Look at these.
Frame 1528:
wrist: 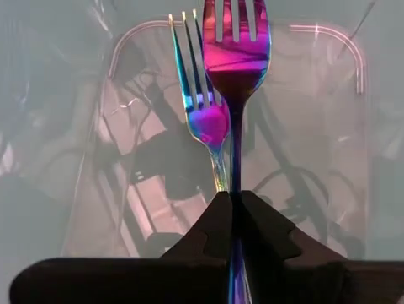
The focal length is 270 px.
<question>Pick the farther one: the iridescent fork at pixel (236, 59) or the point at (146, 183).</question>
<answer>The point at (146, 183)</answer>
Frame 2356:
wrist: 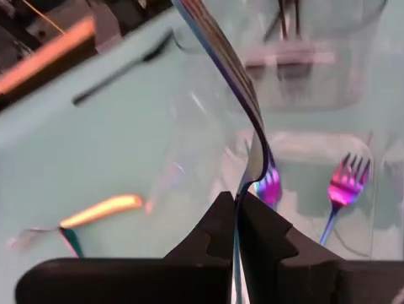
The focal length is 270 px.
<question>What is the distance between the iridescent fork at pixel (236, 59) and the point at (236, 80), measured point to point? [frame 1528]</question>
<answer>0.007 m</answer>
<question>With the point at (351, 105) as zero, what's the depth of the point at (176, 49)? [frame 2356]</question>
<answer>0.147 m</answer>
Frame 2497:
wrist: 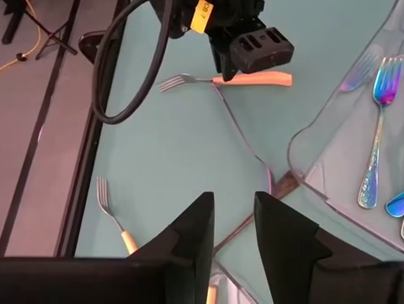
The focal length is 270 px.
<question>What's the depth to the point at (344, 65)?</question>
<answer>0.351 m</answer>
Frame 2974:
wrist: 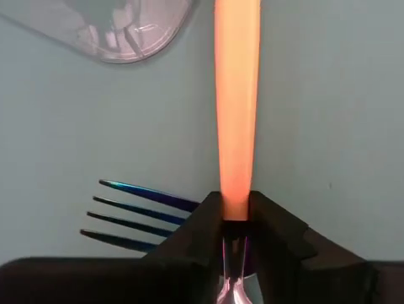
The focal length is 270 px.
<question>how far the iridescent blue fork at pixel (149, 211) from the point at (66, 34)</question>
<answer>0.086 m</answer>
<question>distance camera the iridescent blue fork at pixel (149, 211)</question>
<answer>0.111 m</answer>
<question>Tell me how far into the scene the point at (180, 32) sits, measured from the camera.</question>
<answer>0.120 m</answer>
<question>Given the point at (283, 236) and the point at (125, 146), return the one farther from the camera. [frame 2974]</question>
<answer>The point at (125, 146)</answer>
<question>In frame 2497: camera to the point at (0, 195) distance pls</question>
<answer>1.665 m</answer>
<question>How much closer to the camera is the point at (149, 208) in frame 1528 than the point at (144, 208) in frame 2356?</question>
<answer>0.173 m</answer>
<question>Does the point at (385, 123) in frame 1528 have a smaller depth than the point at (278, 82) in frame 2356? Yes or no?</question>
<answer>Yes</answer>
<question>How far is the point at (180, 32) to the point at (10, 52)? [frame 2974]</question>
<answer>0.078 m</answer>
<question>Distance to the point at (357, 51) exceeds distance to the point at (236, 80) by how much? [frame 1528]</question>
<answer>0.043 m</answer>
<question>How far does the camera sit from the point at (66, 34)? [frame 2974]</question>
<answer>0.122 m</answer>
